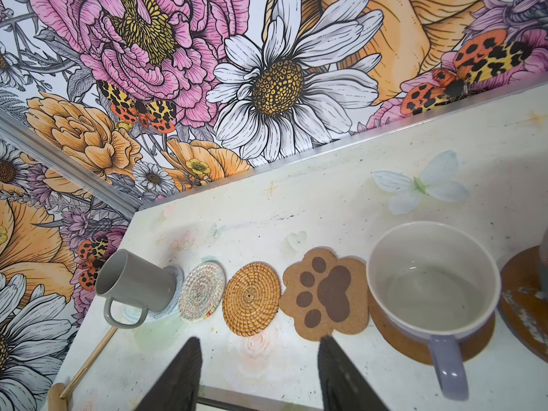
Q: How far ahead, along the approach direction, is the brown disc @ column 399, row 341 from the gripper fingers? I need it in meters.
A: It's 0.099 m.
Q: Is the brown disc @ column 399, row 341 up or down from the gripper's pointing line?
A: In the end effector's frame, pointing straight at the brown disc @ column 399, row 341 requires the gripper to move down.
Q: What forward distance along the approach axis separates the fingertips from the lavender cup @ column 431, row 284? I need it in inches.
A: 5.0 in in the pointing direction.
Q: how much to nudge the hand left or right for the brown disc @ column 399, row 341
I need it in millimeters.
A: Roughly 151 mm to the right.
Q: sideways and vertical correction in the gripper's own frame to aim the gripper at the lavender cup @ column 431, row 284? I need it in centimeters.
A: Go 18.8 cm to the right and 8.4 cm down.
